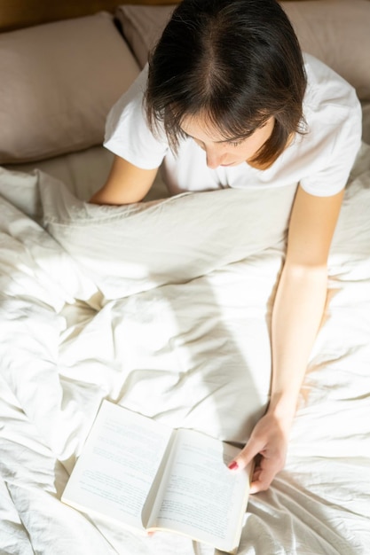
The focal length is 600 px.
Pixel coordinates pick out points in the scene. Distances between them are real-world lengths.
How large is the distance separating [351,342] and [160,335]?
36 centimetres

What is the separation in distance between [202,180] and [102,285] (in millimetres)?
281

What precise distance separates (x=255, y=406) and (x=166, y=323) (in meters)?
0.22

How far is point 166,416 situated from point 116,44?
927 mm

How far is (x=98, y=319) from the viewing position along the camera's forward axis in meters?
1.12

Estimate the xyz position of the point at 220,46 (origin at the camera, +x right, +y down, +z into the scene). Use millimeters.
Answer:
(43, -281, 730)

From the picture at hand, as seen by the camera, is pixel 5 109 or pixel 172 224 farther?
pixel 5 109

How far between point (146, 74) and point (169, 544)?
763mm

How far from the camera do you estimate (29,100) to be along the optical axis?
4.45ft

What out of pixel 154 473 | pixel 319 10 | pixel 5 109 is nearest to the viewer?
pixel 154 473

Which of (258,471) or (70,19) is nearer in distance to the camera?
(258,471)

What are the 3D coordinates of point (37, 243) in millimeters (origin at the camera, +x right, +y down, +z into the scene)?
(-279, -65, 1137)

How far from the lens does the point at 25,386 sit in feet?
3.22

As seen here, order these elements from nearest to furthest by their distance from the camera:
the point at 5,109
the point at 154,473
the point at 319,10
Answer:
the point at 154,473, the point at 5,109, the point at 319,10

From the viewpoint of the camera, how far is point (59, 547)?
0.85 m

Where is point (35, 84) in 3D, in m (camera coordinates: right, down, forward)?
(-0.34, -0.44, 1.37)

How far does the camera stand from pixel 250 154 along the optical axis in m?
0.92

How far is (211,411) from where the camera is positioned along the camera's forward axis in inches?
41.7

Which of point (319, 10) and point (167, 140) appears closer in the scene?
point (167, 140)

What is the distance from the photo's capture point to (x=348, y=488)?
39.1 inches

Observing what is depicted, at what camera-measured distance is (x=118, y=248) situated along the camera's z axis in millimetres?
1147

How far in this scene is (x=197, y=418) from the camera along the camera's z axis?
1053 millimetres

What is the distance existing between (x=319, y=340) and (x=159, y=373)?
32 cm
